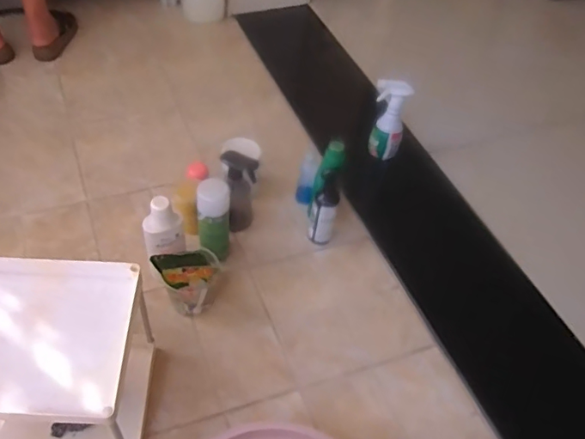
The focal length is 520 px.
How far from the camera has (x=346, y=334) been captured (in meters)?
1.028

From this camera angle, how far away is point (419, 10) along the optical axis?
2.192 m

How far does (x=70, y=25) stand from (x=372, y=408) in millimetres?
1451

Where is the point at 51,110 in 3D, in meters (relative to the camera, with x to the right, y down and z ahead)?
(-0.664, -0.295, 1.428)

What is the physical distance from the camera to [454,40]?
6.882ft

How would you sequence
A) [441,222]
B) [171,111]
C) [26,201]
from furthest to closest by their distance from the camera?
[171,111] → [441,222] → [26,201]

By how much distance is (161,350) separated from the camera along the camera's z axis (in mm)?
964

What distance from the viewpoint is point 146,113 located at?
149.2 cm

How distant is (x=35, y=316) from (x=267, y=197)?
62.7 cm

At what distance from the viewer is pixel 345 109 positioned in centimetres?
216.6

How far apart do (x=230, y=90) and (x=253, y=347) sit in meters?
0.886

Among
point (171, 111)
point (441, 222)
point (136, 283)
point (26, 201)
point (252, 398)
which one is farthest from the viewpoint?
point (171, 111)

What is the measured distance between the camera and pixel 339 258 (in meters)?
1.142

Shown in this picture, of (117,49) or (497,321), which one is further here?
(117,49)

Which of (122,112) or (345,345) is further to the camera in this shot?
(122,112)

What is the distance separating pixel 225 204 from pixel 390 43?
1.361 meters

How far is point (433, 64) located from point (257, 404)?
159.8 centimetres

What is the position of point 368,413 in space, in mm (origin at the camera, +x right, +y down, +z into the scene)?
(139, 355, 925)

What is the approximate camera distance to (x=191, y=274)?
0.970 metres

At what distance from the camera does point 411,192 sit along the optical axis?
1411 mm

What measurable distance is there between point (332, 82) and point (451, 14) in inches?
20.42

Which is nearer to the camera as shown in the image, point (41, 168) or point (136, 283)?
point (136, 283)

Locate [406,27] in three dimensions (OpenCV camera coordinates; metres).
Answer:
(0.435, -0.729, 2.152)
